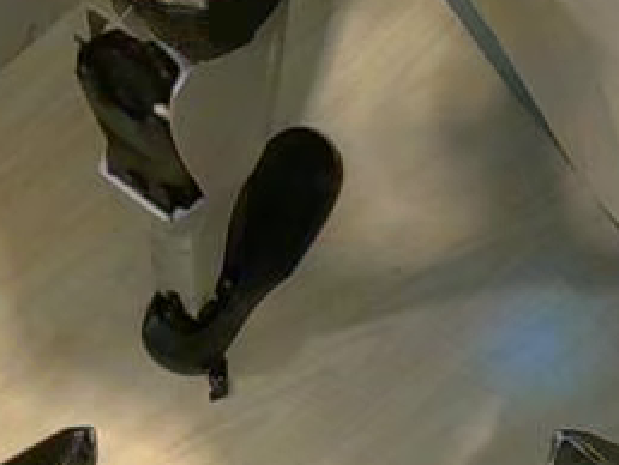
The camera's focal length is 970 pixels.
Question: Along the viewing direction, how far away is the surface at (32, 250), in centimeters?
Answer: Approximately 69.2 centimeters.

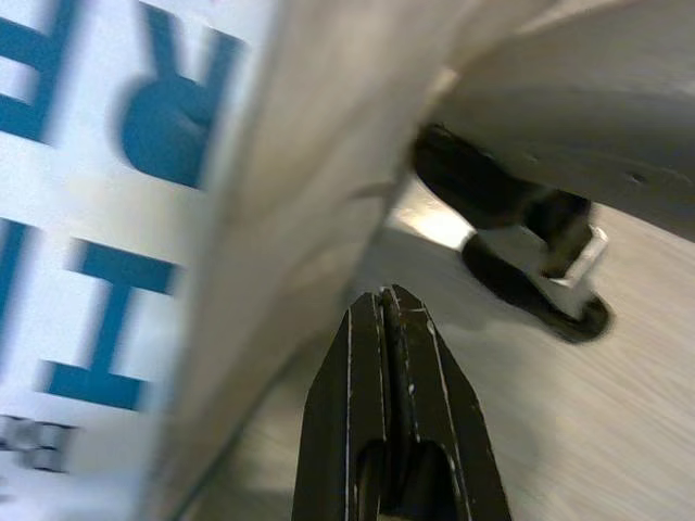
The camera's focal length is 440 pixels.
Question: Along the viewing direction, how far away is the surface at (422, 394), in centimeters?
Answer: Approximately 7.1 centimeters.

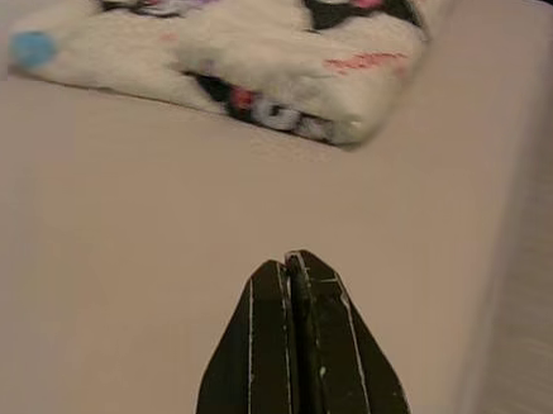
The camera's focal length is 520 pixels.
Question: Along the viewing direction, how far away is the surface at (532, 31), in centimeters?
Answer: Approximately 92.7 centimeters.

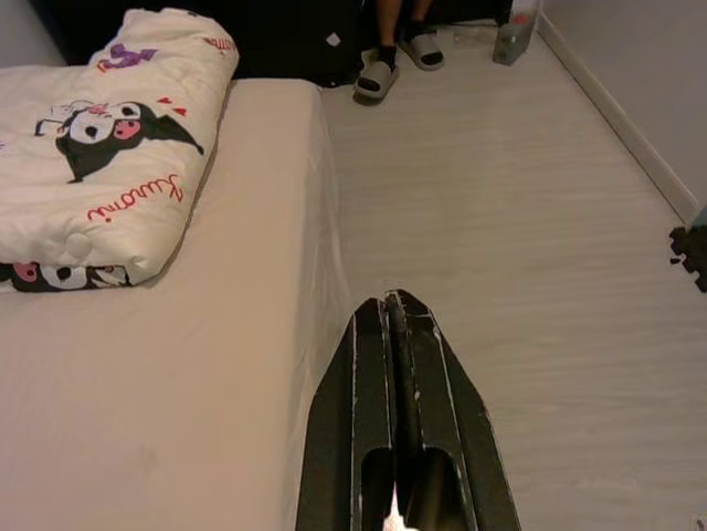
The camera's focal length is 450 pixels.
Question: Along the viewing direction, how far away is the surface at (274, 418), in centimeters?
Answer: Approximately 47.0 centimeters.

